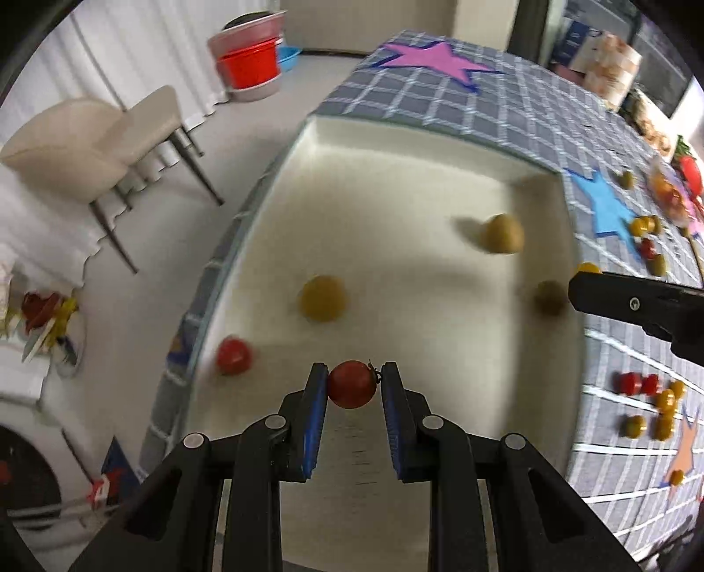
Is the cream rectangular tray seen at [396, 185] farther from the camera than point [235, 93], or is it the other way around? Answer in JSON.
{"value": "point [235, 93]"}
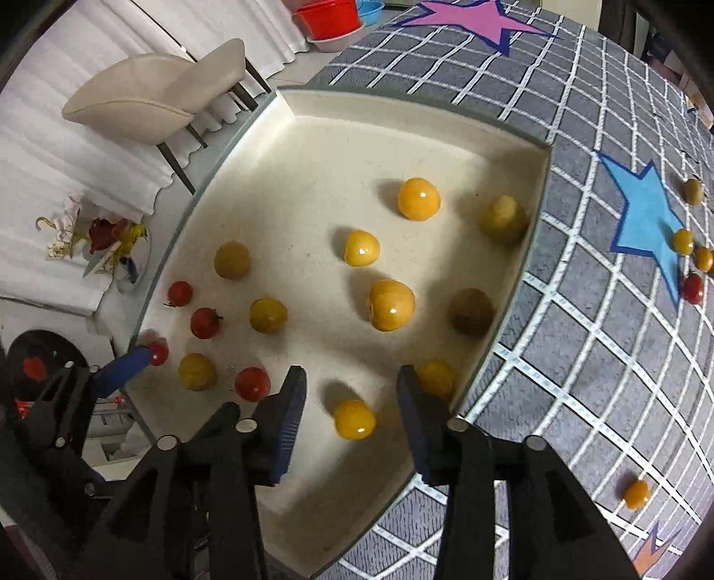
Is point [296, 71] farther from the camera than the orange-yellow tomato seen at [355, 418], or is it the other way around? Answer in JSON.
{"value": "point [296, 71]"}
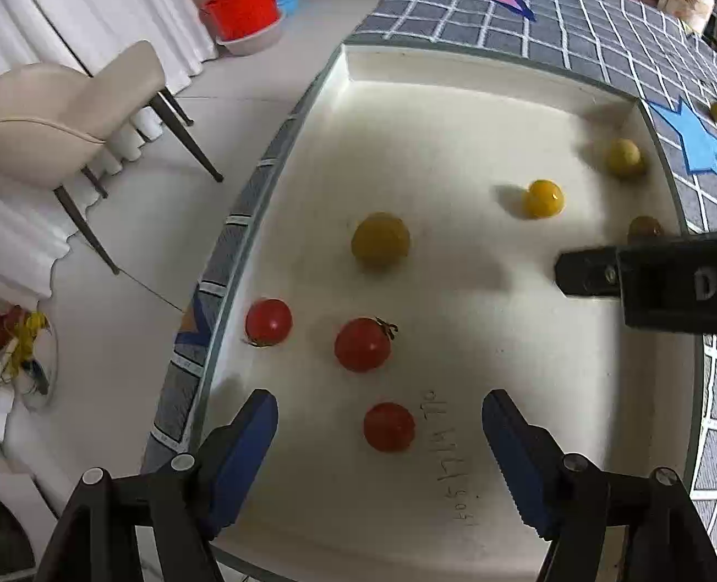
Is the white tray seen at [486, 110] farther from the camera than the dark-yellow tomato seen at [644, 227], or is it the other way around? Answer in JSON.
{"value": "white tray"}
